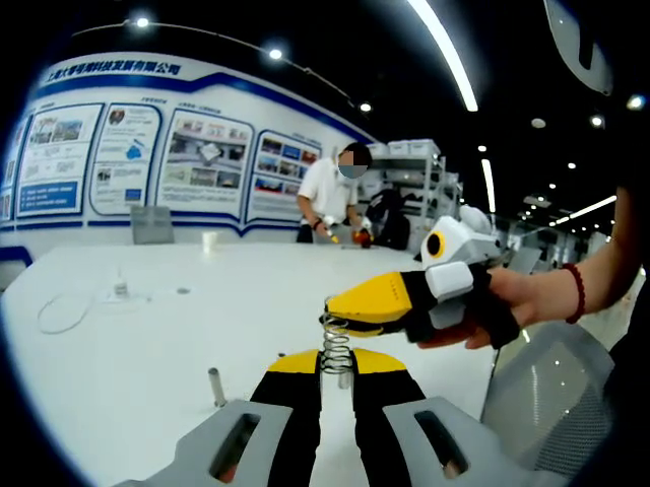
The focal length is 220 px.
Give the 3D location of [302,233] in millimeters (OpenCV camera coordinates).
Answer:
(-219, -115, 1657)

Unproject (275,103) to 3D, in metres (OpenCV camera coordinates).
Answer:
(-0.654, -1.734, 2.096)

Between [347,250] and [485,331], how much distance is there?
1.295 metres

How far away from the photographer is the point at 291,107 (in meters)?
2.258

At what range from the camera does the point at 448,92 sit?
2.063 metres

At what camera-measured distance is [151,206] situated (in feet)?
4.408

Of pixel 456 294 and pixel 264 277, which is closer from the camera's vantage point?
pixel 456 294

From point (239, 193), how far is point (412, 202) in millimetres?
1905

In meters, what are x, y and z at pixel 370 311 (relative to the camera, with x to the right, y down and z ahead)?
(0.023, 0.036, 0.118)

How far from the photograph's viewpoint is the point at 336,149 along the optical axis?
117.08 inches

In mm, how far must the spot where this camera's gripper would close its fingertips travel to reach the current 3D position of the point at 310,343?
257

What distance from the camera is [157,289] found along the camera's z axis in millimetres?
399

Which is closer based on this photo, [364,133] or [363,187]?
[363,187]

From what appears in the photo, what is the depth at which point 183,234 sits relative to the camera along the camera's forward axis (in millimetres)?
1805

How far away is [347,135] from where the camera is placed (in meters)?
3.057

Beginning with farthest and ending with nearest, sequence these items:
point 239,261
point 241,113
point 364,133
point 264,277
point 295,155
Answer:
point 364,133
point 295,155
point 241,113
point 239,261
point 264,277

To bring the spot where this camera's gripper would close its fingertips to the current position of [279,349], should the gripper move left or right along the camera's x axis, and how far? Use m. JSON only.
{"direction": "left", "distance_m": 0.085}

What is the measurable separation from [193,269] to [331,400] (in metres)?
0.593

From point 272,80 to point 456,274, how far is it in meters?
2.850

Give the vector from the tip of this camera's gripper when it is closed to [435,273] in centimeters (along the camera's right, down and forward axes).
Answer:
(6.4, -4.2, 1.2)

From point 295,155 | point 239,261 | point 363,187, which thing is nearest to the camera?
point 239,261

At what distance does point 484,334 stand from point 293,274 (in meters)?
0.641

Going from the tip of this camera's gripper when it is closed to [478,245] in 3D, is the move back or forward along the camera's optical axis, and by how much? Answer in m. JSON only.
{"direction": "forward", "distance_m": 0.047}

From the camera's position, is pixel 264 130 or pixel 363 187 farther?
pixel 363 187

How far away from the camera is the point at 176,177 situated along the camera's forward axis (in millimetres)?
1595

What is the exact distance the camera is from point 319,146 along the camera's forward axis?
2.729m

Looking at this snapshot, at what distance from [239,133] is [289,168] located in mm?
799
